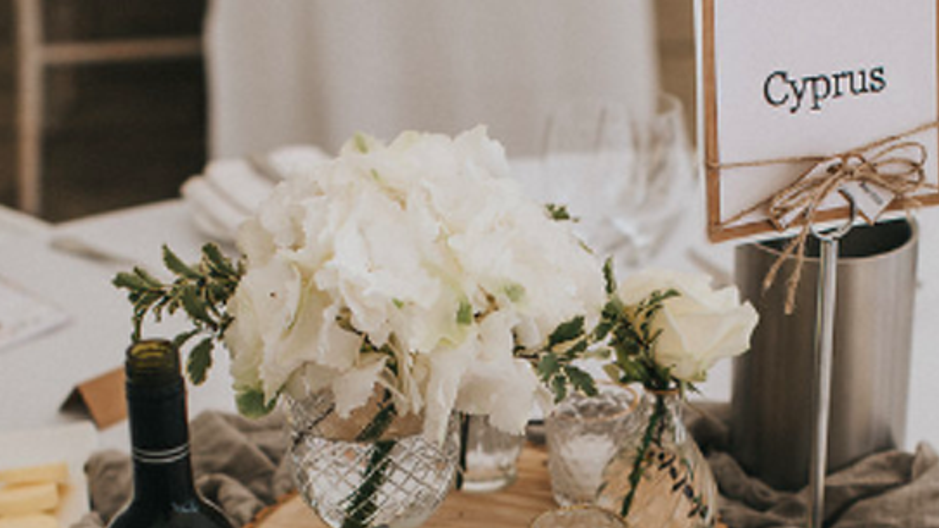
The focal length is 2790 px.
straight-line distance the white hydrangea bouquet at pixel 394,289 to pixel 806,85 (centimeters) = 29.7
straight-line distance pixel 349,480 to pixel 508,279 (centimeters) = 19.3
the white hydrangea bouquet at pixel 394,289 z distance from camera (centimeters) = 148.0
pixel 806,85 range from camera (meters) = 1.616
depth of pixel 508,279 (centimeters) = 152.1
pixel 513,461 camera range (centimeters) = 185.2
